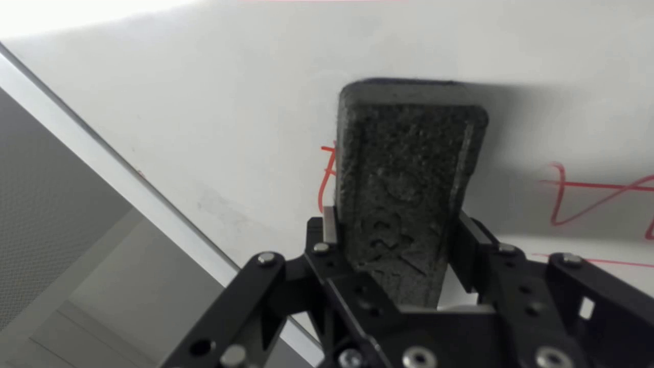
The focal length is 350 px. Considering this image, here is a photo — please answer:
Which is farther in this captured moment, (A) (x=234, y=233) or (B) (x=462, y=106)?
(A) (x=234, y=233)

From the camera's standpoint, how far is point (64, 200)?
0.70 meters

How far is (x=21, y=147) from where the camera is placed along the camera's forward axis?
2.093 ft

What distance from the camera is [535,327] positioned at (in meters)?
0.08

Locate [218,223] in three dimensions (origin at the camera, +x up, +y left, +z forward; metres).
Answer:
(-0.025, 0.066, 0.224)

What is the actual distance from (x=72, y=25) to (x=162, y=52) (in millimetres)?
46

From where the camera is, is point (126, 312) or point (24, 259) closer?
point (24, 259)

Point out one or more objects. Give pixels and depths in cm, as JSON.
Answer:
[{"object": "black eraser", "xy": [409, 153], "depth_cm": 12.9}]

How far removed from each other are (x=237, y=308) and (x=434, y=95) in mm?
99

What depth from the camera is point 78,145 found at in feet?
0.67

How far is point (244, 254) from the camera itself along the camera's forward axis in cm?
23.5

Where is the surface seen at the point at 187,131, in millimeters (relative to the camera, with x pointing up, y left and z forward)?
(28, 72, 188)

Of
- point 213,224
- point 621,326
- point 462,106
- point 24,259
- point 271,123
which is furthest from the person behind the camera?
point 24,259

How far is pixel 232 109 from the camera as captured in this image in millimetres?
175

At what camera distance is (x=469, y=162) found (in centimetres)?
13.0

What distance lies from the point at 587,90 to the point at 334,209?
11.0 cm

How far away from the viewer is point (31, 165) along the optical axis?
0.65 meters

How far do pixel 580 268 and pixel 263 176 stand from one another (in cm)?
14.5
